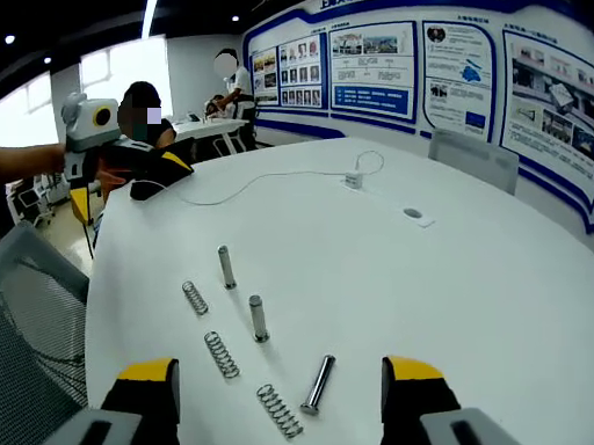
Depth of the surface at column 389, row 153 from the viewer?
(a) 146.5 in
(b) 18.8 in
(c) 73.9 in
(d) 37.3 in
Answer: (d)
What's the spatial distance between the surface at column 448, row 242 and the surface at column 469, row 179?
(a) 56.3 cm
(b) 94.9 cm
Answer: (a)
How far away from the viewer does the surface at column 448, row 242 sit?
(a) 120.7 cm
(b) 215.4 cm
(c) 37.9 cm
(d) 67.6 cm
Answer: (c)
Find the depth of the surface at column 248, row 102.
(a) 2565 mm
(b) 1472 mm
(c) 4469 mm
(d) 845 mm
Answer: (a)
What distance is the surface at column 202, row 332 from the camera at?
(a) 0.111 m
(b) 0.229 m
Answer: (b)
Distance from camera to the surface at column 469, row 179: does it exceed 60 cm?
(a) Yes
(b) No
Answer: (a)
